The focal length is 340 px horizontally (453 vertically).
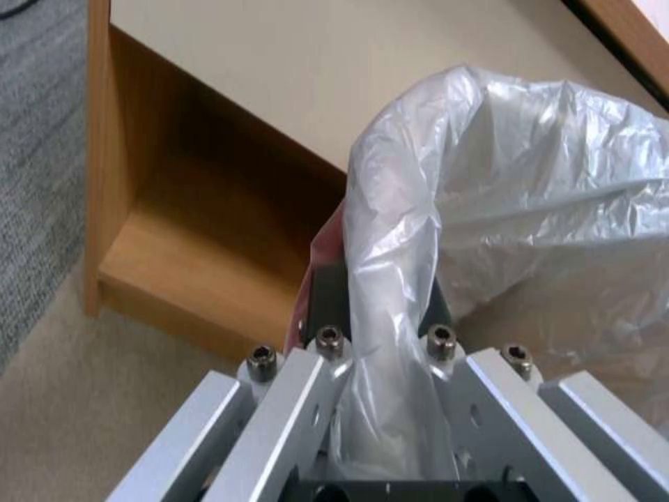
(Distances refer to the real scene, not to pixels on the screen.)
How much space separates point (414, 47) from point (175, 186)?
1.142ft

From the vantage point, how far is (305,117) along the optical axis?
0.248m

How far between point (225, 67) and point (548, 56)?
20.8 cm

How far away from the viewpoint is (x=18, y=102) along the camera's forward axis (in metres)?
0.470

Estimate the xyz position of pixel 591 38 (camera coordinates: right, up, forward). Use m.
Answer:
(0.153, 0.094, 0.200)

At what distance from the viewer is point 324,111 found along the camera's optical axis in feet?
0.800

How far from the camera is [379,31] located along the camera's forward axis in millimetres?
211

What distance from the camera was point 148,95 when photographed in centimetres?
32.9

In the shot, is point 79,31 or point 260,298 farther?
point 79,31

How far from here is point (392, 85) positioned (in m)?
0.229

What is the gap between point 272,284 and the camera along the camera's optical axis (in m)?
0.452

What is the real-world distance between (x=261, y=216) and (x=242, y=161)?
3.36 inches

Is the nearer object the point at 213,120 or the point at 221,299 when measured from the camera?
the point at 221,299

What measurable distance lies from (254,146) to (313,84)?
0.357m

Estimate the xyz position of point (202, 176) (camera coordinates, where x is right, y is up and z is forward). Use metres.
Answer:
(-0.184, 0.078, 0.478)

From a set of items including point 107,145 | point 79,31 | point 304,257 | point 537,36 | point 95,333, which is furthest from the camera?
point 79,31

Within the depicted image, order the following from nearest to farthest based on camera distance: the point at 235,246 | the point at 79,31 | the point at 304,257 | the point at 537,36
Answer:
the point at 537,36 → the point at 235,246 → the point at 304,257 → the point at 79,31

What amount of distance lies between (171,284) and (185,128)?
0.208 m

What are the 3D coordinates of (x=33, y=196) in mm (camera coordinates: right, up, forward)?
(-373, 50, 420)

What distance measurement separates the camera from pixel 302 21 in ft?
0.695

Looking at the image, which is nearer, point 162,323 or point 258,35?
point 258,35

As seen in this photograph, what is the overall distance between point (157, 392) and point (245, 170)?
0.267 m

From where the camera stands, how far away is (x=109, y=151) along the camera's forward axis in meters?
0.282
